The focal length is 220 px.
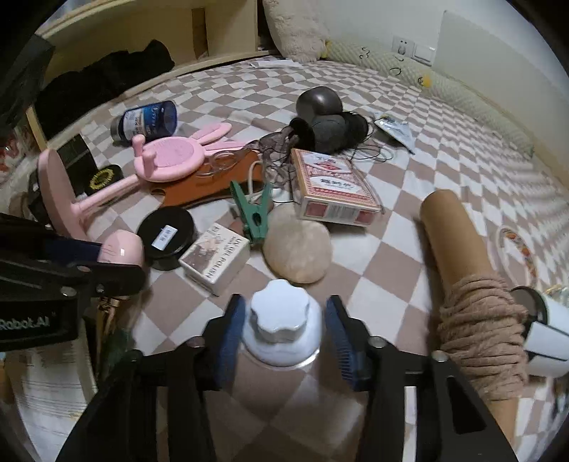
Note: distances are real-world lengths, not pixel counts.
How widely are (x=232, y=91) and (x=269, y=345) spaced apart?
0.398 meters

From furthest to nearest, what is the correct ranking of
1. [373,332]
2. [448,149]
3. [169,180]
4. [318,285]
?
[448,149], [169,180], [318,285], [373,332]

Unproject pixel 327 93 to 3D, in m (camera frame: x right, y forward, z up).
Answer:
(0.051, 0.221, 0.186)

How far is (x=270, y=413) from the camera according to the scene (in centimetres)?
9.2

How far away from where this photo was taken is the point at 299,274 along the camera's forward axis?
0.441ft

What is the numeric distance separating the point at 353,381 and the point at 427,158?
287 mm

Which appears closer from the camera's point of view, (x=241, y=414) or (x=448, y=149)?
(x=241, y=414)

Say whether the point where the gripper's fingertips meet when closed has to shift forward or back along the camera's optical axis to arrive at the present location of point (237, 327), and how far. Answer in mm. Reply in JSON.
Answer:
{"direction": "back", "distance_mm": 30}

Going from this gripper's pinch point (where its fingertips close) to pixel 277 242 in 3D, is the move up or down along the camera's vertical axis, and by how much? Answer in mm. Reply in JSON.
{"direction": "up", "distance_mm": 38}

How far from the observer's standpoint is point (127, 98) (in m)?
0.305

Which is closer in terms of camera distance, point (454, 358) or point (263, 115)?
point (454, 358)

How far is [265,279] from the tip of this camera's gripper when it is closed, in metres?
0.025

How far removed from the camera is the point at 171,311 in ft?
0.408

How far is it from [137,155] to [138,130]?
3.04 inches

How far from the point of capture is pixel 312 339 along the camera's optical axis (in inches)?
4.41

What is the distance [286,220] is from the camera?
15.0cm

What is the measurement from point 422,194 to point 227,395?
24.0 centimetres

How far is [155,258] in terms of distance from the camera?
129 mm

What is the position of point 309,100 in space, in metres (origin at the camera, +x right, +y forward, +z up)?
(0.029, 0.224, 0.175)

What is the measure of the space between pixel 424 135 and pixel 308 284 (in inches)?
12.89

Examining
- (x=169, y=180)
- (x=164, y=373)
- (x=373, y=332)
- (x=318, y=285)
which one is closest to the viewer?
(x=164, y=373)

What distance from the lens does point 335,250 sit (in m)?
0.158

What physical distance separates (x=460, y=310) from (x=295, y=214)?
0.125m

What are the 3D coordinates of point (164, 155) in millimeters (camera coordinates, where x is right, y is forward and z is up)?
(-115, 173, 85)

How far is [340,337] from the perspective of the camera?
3.53 inches

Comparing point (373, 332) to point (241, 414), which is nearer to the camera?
point (241, 414)

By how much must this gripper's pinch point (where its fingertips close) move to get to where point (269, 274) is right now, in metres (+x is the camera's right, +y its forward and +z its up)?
(-0.012, 0.017, 0.016)
